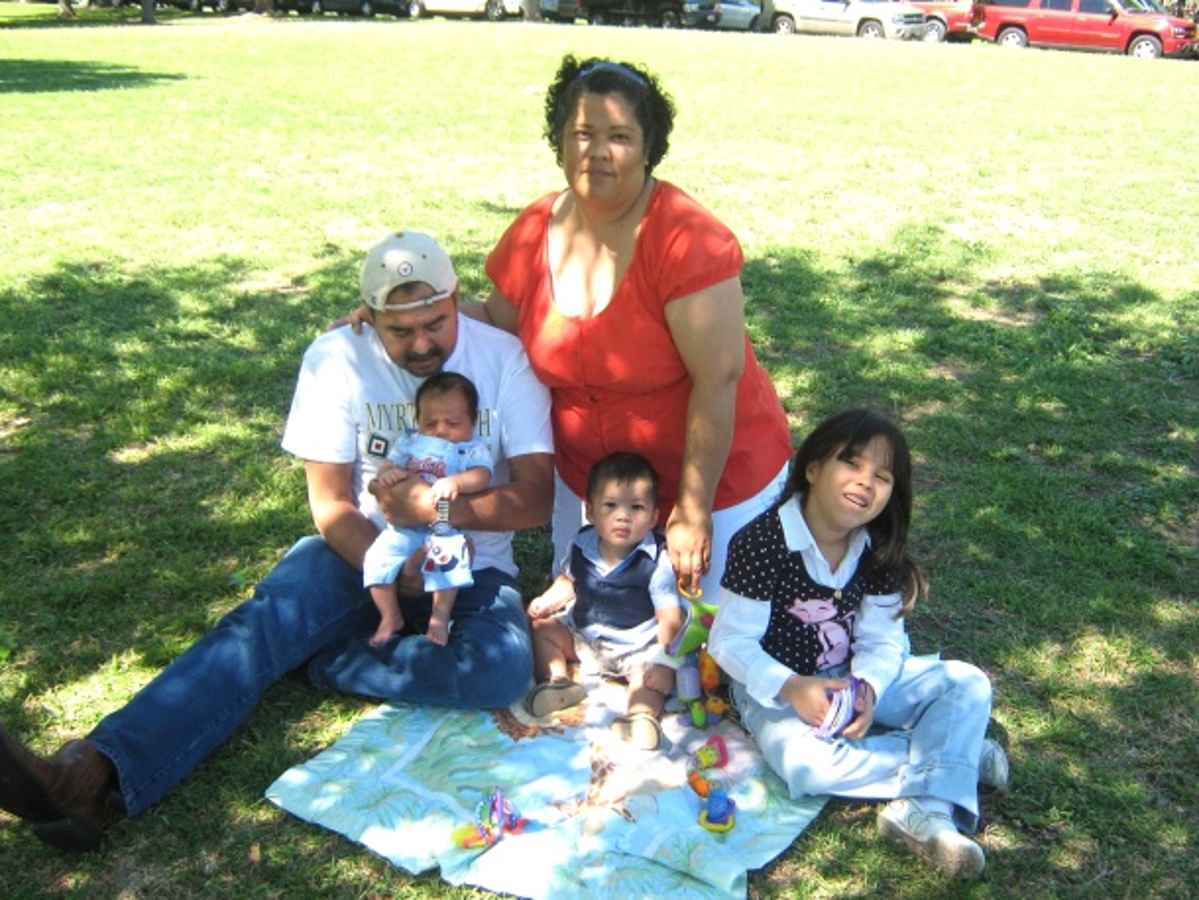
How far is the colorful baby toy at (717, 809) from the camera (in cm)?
295.7
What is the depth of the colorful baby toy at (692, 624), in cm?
347.1
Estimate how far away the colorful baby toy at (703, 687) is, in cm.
344.9
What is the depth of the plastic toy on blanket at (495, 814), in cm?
293.2
